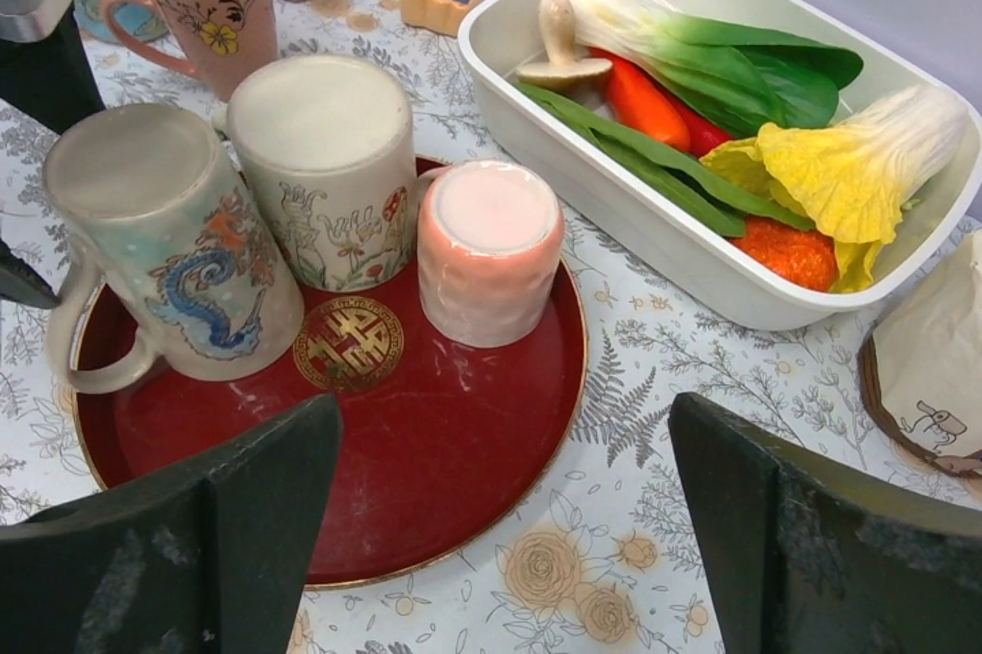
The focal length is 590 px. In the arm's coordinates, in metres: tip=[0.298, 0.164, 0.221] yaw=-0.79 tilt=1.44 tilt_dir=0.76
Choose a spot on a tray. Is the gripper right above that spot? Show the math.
Tray: pixel (460, 412)
Spot straight below the gripper: (471, 567)
Error right in the image ~ -0.010 m
Error up in the image ~ 0.090 m
Image right, in the arm's axes = (cos(yaw), sin(yaw)) = (cos(-0.79), sin(-0.79)) = (0.704, -0.710)
Image up, in the arm's axes = (-sin(yaw), cos(yaw)) = (0.710, 0.704)
Move = error right * image right + error up * image up = -0.010 * (0.704, -0.710) + 0.090 * (0.710, 0.704) = (0.057, 0.070) m
Target = tip + move = (0.298, 0.164) + (0.057, 0.070) = (0.355, 0.234) m
Distance to move = sqrt(0.057**2 + 0.070**2) = 0.090 m
Lined up (within 0.02 m)? 0.090 >= 0.02, so no
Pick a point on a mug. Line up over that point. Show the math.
Mug: pixel (171, 237)
Spot straight below the gripper: (471, 567)
Error right in the image ~ -0.142 m
Error up in the image ~ 0.111 m
Image right, in the arm's axes = (cos(yaw), sin(yaw)) = (cos(-0.79), sin(-0.79)) = (0.704, -0.710)
Image up, in the arm's axes = (-sin(yaw), cos(yaw)) = (0.710, 0.704)
Move = error right * image right + error up * image up = -0.142 * (0.704, -0.710) + 0.111 * (0.710, 0.704) = (-0.021, 0.179) m
Target = tip + move = (0.298, 0.164) + (-0.021, 0.179) = (0.277, 0.343) m
Distance to move = sqrt((-0.021)**2 + 0.179**2) = 0.180 m
Lined up to begin with (within 0.02 m)? 0.180 >= 0.02, so no
